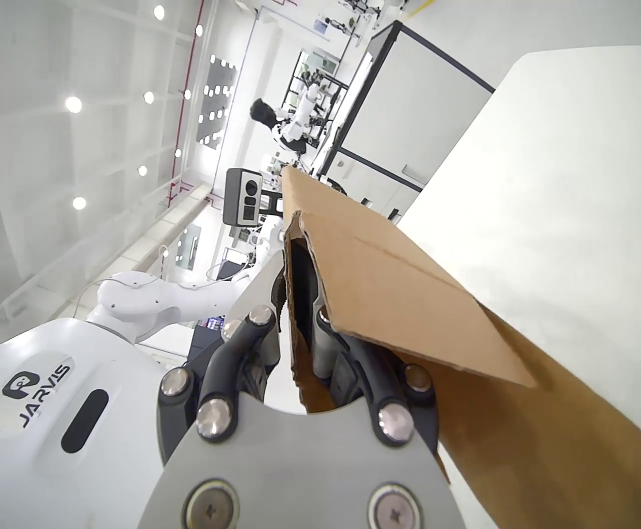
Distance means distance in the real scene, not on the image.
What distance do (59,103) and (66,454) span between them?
209.30 inches

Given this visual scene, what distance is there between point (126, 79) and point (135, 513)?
20.732 ft

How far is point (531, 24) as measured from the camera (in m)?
1.26

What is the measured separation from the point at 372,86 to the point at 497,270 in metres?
0.65

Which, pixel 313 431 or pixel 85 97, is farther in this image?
pixel 85 97

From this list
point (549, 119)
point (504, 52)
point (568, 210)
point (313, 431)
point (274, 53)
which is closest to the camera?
point (313, 431)

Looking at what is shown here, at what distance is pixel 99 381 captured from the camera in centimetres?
28.4

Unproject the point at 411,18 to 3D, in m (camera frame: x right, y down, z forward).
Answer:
(1.573, -3.722, 3.381)

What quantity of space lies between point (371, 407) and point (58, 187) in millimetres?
5770

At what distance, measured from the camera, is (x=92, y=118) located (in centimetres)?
393.7

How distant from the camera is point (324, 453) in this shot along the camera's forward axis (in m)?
0.05

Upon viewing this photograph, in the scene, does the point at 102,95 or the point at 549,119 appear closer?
the point at 549,119

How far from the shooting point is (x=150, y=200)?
615.6 cm

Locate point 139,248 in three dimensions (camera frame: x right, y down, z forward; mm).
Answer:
(-4210, -288, 5851)

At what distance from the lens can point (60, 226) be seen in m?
4.08

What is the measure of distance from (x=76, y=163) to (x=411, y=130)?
220.10 inches

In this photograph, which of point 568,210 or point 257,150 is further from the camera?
point 257,150

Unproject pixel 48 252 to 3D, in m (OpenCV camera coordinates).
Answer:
(-4.591, -0.146, 3.987)

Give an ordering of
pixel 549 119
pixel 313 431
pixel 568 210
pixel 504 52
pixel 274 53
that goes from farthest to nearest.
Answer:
pixel 274 53, pixel 504 52, pixel 549 119, pixel 568 210, pixel 313 431

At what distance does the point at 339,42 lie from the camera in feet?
17.48

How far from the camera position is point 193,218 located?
22.123 feet

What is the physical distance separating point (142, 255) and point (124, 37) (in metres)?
4.36

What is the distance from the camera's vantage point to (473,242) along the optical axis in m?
0.41
